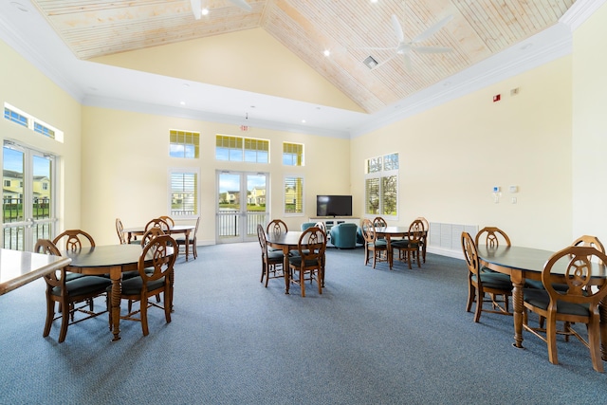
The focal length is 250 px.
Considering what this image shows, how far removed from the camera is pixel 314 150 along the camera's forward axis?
9.41 meters

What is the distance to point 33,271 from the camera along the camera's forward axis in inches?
48.5

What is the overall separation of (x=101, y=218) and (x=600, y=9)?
10.3 m

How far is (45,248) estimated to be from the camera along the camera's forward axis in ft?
8.34

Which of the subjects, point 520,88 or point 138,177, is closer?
point 520,88

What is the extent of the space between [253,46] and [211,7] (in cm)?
150

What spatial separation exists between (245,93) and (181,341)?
5774 mm

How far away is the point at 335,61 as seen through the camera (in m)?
6.68

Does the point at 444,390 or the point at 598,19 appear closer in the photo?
the point at 444,390

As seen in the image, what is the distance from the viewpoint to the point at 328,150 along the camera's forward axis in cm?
966

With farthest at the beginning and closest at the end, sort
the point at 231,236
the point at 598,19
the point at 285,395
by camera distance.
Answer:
the point at 231,236
the point at 598,19
the point at 285,395

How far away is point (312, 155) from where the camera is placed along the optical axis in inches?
369

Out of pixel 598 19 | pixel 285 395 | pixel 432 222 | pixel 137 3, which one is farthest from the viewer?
pixel 432 222

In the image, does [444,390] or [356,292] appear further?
[356,292]

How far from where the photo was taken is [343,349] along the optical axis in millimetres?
2381

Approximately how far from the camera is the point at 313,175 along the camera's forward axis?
9.41 meters

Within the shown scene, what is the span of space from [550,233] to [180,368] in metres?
5.98

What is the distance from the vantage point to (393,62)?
5.91 m

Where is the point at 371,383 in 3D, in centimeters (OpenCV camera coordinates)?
(52, 138, 195)

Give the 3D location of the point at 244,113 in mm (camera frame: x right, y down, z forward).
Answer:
(-1840, -2767, 7914)

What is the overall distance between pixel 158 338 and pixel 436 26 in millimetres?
5496

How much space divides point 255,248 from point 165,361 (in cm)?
514

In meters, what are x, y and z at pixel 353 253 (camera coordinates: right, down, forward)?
(1.28, 1.32, 6.58)
